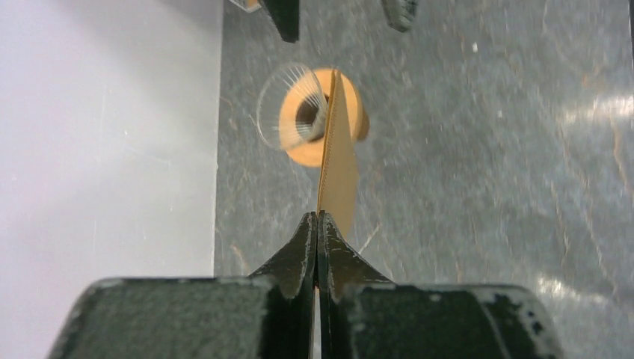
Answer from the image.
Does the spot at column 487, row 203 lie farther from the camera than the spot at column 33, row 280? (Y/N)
N.
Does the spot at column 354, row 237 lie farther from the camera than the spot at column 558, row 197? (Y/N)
Y.
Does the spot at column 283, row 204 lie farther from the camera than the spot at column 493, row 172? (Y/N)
Y.
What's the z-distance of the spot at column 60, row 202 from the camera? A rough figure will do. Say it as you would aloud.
Five hundred fifteen millimetres.
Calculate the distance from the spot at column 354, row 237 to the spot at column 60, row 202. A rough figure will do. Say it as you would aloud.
Four hundred seventy-seven millimetres.
